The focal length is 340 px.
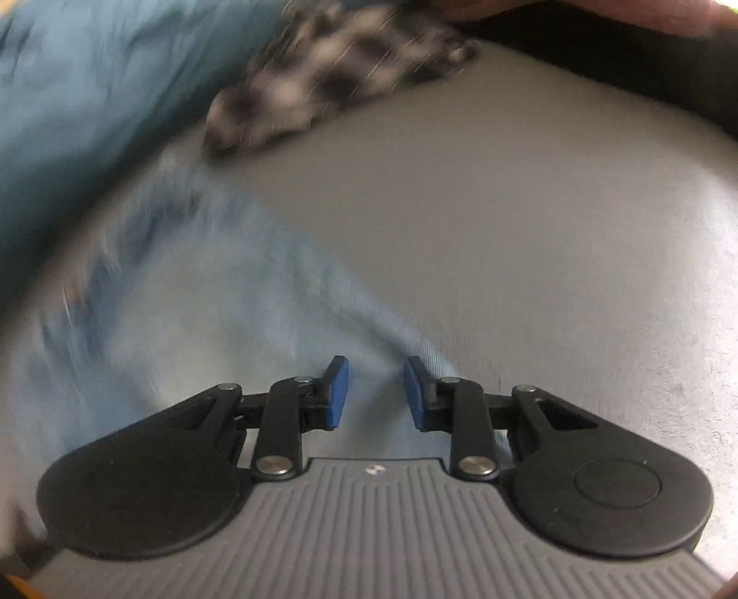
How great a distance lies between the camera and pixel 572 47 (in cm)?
23.7

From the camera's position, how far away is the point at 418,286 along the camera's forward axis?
173 mm

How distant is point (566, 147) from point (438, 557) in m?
0.260

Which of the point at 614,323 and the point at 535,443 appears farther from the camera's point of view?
the point at 614,323

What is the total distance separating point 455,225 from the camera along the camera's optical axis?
18.7cm

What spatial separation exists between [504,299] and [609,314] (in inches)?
2.21

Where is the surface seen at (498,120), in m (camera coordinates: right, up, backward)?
(0.096, 0.151, -0.229)

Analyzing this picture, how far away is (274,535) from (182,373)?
0.143 meters

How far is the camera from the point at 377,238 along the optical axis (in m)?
0.193

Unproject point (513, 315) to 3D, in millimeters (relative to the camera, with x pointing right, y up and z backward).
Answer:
(65, -2, -155)

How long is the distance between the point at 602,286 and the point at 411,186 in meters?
0.130

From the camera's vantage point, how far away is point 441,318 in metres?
0.163

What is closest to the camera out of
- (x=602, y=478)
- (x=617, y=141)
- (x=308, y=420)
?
(x=602, y=478)

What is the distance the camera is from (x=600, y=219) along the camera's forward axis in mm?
168

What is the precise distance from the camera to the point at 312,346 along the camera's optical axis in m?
0.157

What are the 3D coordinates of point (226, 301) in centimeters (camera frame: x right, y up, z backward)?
(-8.1, 0.6, -17.4)

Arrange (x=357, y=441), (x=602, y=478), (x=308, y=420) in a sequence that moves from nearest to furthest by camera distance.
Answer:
1. (x=602, y=478)
2. (x=308, y=420)
3. (x=357, y=441)

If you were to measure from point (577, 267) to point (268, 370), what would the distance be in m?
0.164

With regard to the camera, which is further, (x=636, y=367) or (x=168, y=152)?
(x=168, y=152)

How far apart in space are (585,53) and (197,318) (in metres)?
0.424

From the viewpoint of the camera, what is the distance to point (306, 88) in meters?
0.223

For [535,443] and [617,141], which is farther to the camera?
[617,141]

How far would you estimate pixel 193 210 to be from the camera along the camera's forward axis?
8.84 inches
